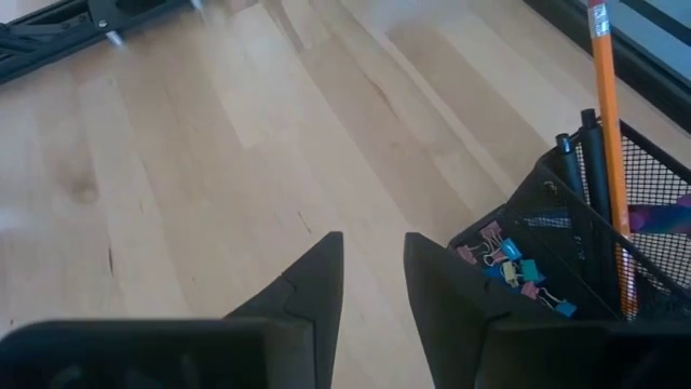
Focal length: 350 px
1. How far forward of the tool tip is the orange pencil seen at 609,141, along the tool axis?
0.082 m
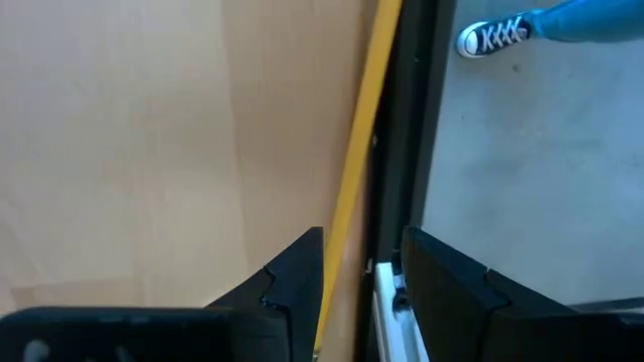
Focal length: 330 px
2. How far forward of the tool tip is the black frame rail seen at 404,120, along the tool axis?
0.021 m
